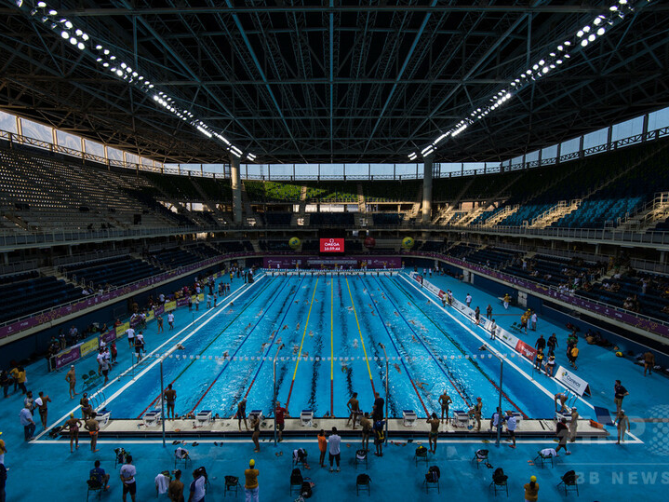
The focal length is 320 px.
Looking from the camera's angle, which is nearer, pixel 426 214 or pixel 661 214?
pixel 661 214

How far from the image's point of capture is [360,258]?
4455cm

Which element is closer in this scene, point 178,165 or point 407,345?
point 407,345

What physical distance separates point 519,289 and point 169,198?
46671 mm

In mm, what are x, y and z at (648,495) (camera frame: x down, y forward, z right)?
(6143, 8092, 7862)

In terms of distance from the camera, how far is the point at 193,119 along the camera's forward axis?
89.7ft

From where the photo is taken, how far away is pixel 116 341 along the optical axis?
1836cm

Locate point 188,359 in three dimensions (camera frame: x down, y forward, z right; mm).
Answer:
(5559, 16271, -7528)

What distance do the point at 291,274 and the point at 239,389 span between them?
27371 millimetres

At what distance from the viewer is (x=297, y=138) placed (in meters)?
36.9

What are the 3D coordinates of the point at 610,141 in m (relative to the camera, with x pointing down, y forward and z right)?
(-11.63, 34.13, 29.26)

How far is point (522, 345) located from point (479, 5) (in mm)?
16572

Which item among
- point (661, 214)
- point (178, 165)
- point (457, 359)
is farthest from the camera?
point (178, 165)

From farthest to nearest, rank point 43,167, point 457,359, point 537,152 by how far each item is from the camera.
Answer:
point 537,152 → point 43,167 → point 457,359

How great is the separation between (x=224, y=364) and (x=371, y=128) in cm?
3152

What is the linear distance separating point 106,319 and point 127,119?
2218cm

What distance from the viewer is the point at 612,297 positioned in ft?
60.6

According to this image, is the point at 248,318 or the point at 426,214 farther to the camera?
the point at 426,214

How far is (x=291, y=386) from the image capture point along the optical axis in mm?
13740

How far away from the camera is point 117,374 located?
14456 mm

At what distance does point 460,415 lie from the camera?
10651 mm

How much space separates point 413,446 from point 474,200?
4731 cm

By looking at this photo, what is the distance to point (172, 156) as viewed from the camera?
164 feet
